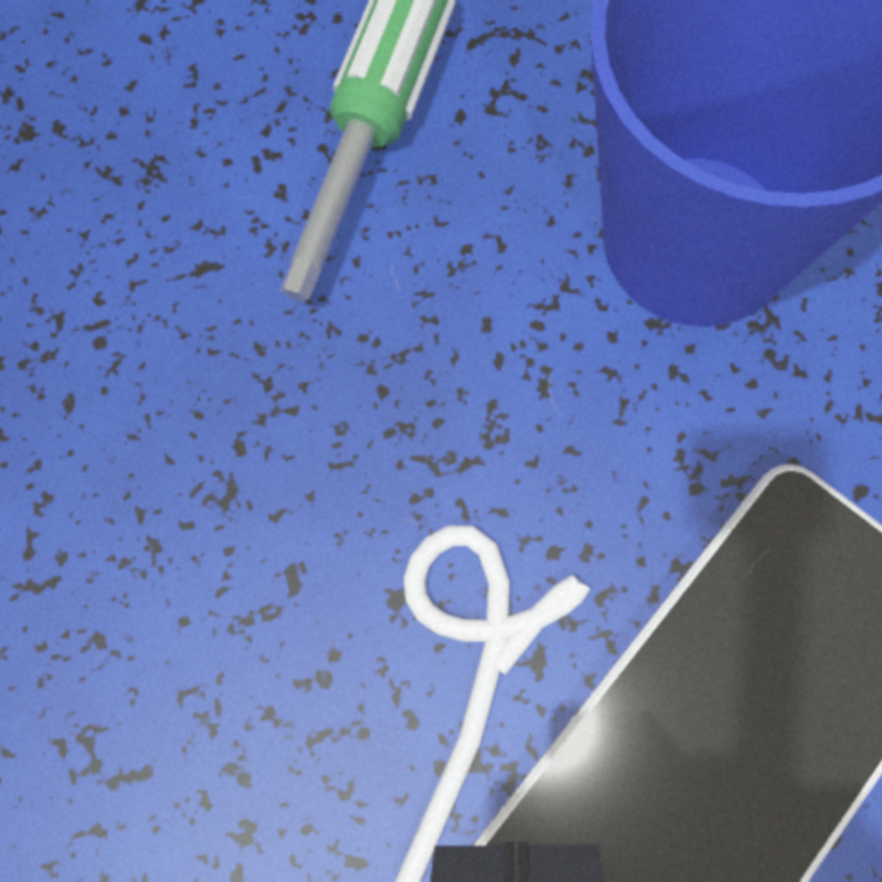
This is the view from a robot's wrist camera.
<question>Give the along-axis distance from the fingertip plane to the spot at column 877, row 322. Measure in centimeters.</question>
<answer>approx. 15.2 centimetres</answer>
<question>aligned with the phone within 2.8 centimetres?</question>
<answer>no</answer>
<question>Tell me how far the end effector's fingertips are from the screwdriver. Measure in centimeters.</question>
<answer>approx. 21.3 centimetres</answer>
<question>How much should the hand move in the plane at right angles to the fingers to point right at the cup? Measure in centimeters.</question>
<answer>7.2 centimetres right, 13.0 centimetres up</answer>
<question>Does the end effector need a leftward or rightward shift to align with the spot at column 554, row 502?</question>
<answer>right</answer>
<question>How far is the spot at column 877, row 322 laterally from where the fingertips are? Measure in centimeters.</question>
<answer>10.9 centimetres right</answer>
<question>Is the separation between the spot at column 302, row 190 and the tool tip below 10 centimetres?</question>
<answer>no</answer>
